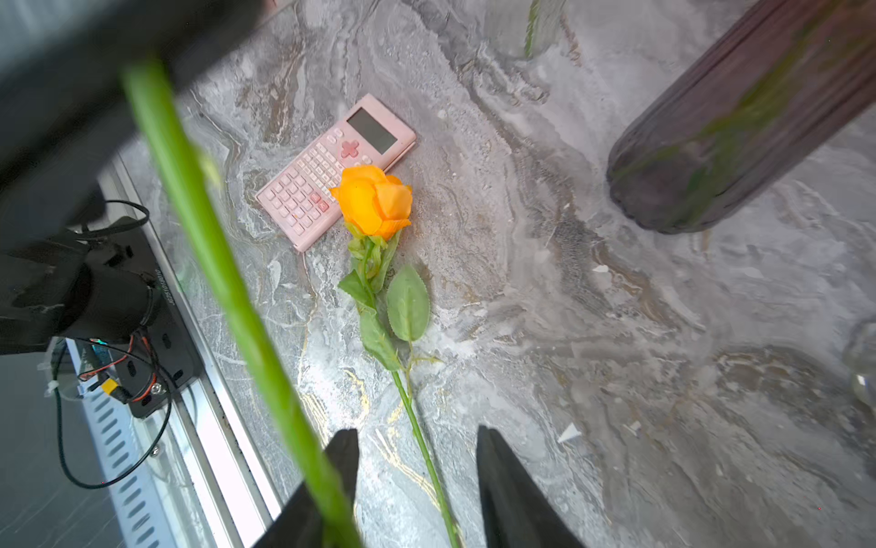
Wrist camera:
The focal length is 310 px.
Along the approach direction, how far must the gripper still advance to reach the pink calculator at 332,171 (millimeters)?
259 mm
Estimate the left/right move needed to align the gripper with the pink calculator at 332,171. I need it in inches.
Left 3.6 in
